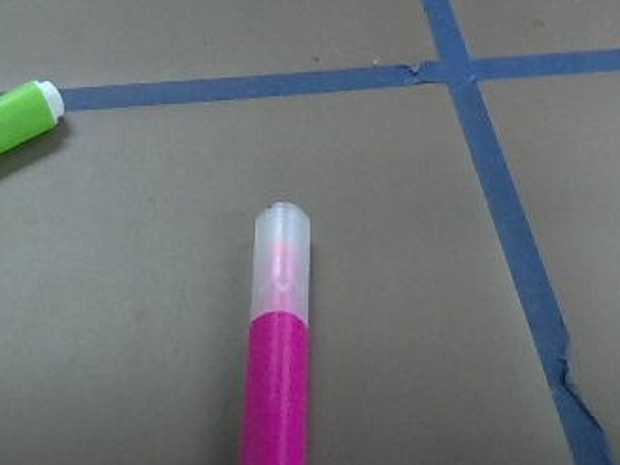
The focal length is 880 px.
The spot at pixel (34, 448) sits 213 mm from the camera.
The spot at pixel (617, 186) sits 277 mm from the camera.
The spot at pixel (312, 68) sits 297 mm from the camera.
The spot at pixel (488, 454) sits 222 mm from the camera.
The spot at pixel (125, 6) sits 310 mm from the camera.
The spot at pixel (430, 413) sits 228 mm from the camera.
